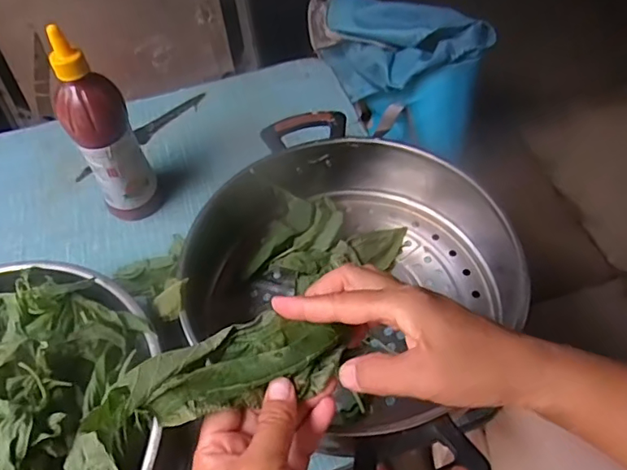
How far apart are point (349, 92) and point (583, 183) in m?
0.815

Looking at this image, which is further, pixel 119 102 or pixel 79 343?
pixel 119 102

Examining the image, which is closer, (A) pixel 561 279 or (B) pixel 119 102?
(B) pixel 119 102

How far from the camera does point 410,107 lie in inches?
42.34

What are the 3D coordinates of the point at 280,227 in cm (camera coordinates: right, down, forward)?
(-3.8, -0.9, 59.7)

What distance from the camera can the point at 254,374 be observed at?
1.059ft

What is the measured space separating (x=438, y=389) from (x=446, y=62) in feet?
2.632

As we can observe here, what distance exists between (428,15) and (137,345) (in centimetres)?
85.4

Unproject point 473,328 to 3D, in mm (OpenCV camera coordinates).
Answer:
(95, 56, 308)

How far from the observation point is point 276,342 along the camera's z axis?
13.09 inches

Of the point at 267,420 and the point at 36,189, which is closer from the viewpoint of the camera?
the point at 267,420

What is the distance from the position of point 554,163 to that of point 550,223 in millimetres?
552

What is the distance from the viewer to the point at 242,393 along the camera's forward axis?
0.323 metres

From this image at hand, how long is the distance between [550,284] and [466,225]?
25.22 inches

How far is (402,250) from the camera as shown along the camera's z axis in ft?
1.944

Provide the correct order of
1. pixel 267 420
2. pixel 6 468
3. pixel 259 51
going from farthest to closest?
pixel 259 51 → pixel 6 468 → pixel 267 420

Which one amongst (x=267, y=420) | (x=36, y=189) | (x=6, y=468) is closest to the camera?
(x=267, y=420)

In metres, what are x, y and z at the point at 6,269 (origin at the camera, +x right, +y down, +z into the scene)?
(-0.290, 0.033, 0.493)

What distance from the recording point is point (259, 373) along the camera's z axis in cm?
32.3

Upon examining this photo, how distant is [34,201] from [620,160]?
4.688 feet

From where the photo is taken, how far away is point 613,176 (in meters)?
1.458

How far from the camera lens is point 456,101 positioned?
40.74 inches

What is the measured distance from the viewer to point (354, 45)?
107.1cm
